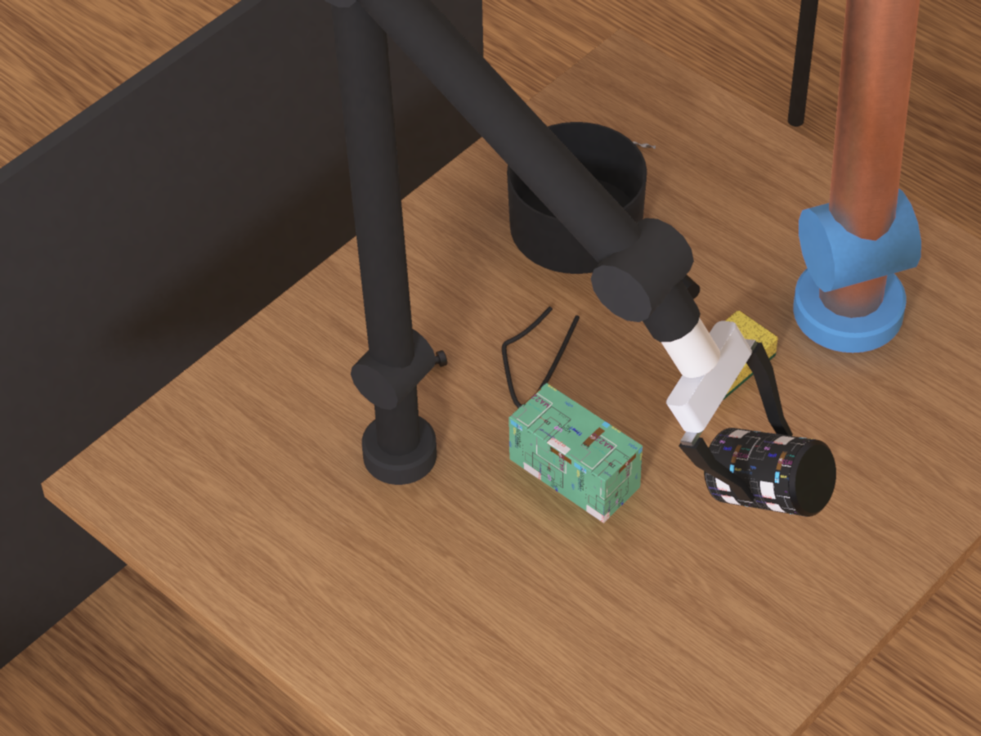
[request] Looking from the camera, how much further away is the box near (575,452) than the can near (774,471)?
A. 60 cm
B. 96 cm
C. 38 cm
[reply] C
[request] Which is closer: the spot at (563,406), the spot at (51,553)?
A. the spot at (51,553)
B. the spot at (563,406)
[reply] B
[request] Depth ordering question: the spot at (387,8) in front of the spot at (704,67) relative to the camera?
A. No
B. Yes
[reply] B
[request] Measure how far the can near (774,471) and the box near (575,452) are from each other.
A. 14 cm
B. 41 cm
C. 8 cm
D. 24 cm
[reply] B
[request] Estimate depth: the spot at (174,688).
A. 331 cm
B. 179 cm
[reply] A
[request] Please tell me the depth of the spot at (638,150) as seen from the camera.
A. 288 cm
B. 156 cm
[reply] A
